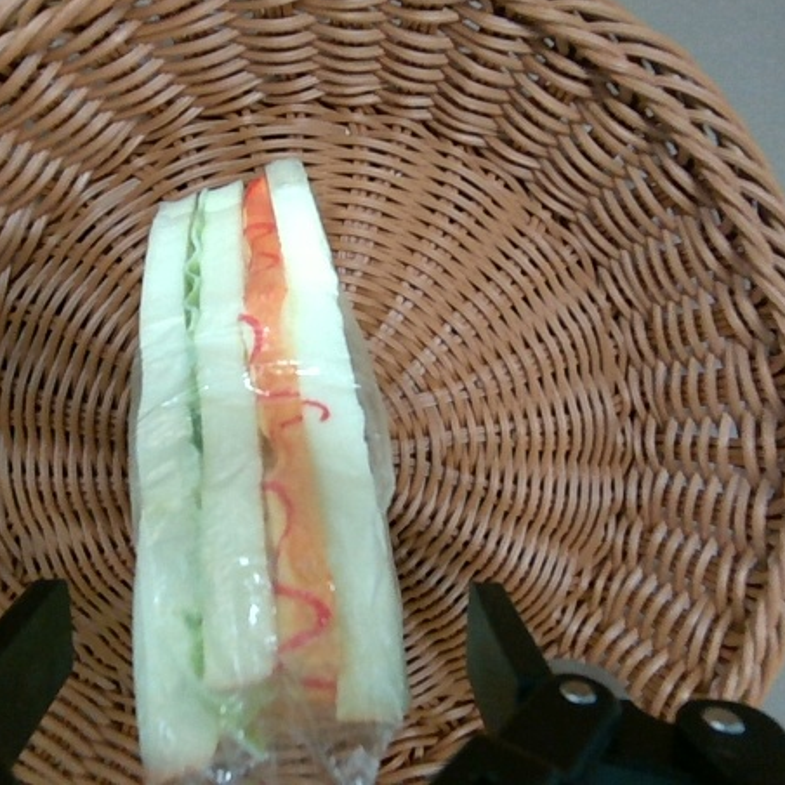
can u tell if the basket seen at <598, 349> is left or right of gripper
Right!

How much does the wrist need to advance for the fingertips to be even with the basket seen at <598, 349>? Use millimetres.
About 69 millimetres, forward only.

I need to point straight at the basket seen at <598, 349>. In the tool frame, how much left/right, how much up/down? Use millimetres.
Go 104 millimetres right and 51 millimetres up.

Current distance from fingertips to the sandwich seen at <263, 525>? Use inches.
1.7 inches from the fingertips.

